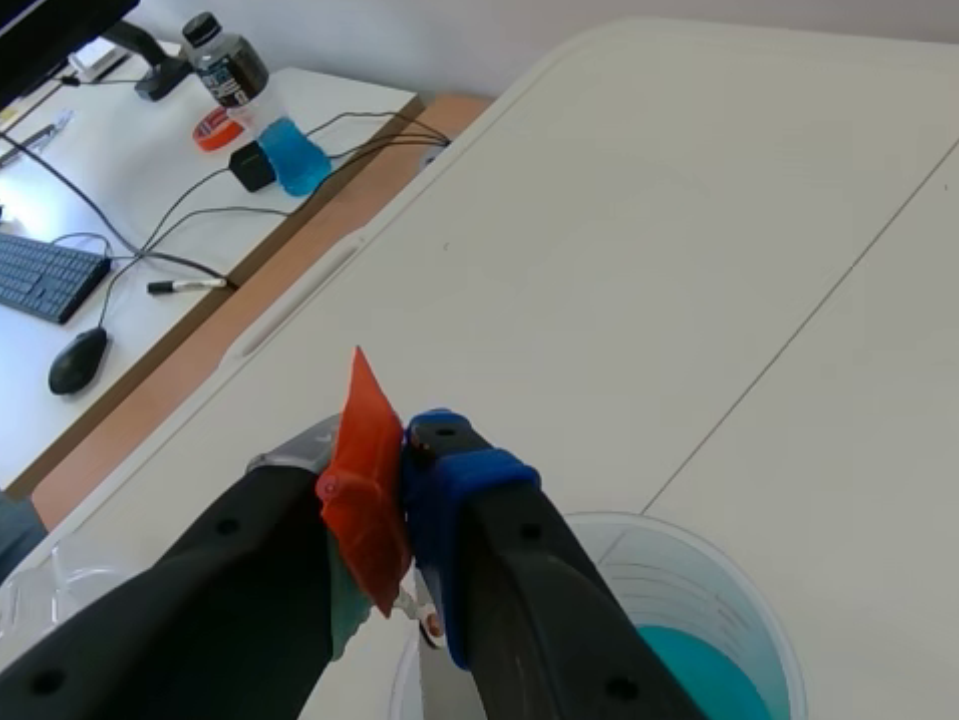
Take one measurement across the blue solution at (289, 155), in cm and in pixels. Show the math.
Physical size ≈ 8.7 cm
Opposite edges: (264, 130), (318, 184)
Size in the image = √((318 − 264)² + (184 − 130)²) = 76 px
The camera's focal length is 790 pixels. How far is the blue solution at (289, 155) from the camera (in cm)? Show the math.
Depth = focal length × physical size / size in the image = 790 × 8.7 / 76 = 90.4 cm
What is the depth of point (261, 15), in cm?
119.9
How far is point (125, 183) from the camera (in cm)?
122.7
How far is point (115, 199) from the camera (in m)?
1.205
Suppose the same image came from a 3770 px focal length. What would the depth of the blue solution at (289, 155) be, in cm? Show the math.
Depth = focal length × physical size / size in the image = 3770 × 8.7 / 76 = 431.6 cm
